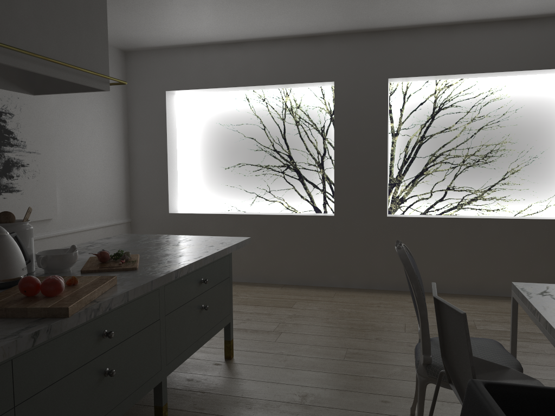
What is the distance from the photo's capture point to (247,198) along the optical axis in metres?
5.23

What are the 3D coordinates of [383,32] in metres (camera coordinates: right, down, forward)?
(0.96, -1.58, 4.33)

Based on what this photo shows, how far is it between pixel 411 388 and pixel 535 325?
1.50 metres

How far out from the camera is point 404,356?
2893 mm

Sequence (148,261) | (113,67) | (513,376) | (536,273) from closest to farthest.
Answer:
(513,376)
(148,261)
(536,273)
(113,67)

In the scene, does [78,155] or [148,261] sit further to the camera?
[78,155]

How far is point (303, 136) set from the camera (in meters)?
5.02

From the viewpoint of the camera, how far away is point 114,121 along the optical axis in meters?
4.85

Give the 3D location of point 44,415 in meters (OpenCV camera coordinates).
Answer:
(-0.67, 0.60, 1.39)

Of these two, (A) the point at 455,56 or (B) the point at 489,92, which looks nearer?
(A) the point at 455,56

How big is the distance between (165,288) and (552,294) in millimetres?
1670

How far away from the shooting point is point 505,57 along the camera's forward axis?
409 cm

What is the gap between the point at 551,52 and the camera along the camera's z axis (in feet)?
13.1

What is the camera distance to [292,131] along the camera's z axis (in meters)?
5.04

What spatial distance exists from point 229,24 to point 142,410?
10.3ft

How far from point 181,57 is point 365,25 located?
187 centimetres

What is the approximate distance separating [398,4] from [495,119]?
161 centimetres

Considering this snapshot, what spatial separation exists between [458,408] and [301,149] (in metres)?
3.23

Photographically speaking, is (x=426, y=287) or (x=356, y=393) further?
(x=426, y=287)

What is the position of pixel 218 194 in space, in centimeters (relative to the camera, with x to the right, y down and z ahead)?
(-66, -15, 531)

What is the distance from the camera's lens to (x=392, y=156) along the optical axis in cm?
480

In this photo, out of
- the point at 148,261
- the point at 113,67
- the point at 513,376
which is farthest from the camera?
the point at 113,67

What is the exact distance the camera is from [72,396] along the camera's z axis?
1504 mm
